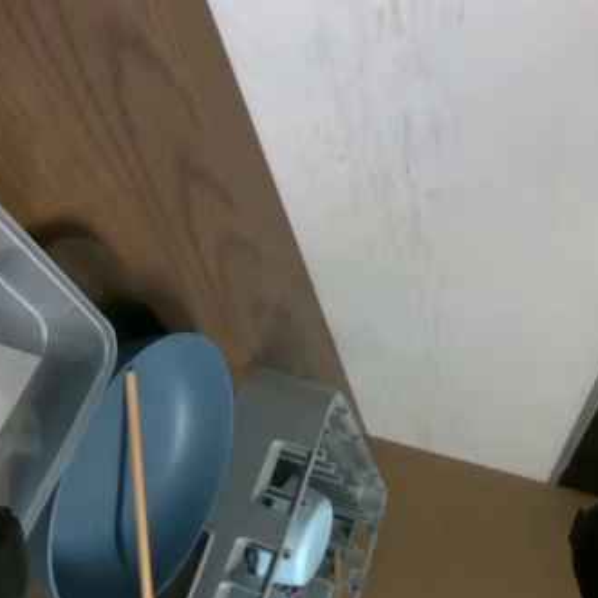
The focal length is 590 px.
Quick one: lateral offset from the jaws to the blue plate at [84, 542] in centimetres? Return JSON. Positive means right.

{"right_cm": -14.8}

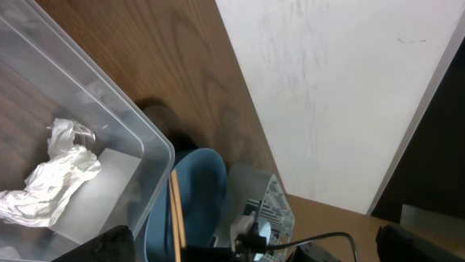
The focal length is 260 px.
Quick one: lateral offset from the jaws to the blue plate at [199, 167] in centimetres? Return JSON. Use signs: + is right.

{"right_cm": -9.4}

